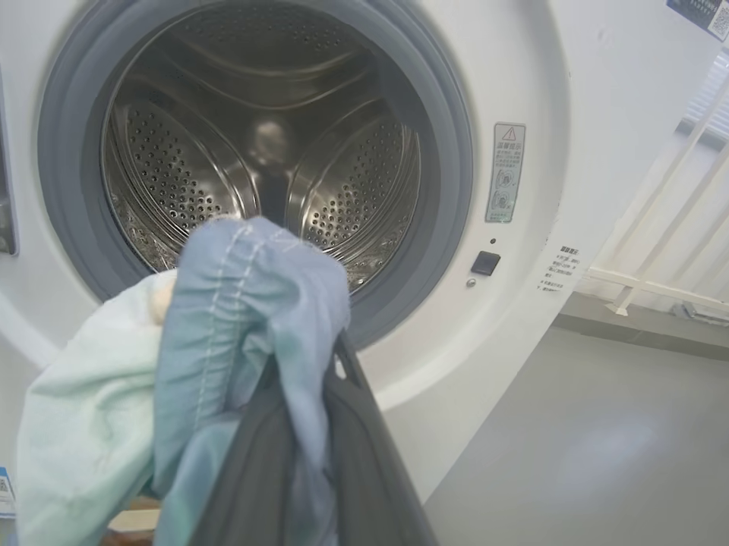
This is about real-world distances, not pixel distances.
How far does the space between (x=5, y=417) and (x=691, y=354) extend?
1.96 m

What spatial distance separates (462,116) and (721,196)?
4.636 ft

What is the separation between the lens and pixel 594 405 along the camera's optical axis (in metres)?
1.04

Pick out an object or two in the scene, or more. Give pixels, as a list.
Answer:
- light-blue garment (247, 303)
- drum (262, 152)

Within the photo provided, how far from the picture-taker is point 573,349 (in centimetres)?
125.7

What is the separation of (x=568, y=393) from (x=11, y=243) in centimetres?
117.8

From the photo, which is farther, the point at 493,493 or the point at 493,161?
the point at 493,493

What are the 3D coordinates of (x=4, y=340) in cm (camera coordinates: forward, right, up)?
(26.2, -28.8, -5.5)

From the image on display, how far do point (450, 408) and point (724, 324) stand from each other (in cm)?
172.7

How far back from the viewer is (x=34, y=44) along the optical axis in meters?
0.19

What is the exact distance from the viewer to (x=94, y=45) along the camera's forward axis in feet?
0.66

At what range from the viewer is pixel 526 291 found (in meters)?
0.36

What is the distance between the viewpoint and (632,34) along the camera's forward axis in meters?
0.26

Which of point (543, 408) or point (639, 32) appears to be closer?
point (639, 32)

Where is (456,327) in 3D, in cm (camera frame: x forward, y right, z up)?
(38.1, 8.9, -5.3)

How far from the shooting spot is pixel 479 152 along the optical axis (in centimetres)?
29.9

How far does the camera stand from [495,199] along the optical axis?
0.32 metres

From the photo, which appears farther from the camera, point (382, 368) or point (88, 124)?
point (382, 368)
